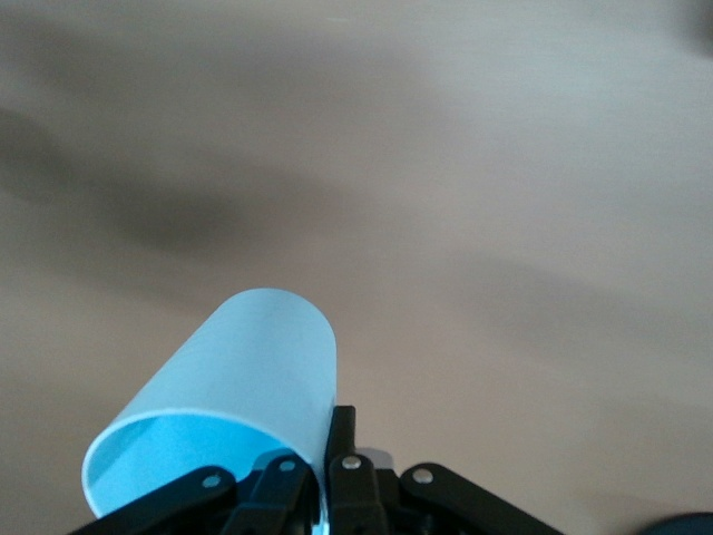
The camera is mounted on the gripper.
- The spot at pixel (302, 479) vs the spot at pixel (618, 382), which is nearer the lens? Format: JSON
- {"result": "spot at pixel (302, 479)"}
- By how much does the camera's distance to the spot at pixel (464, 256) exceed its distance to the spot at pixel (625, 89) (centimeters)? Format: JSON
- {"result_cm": 6.9}
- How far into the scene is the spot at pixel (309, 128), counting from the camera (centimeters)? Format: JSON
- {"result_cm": 33.2}
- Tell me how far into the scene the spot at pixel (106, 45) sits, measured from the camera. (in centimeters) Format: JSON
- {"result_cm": 32.1}
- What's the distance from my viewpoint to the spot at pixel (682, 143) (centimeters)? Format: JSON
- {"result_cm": 30.6}
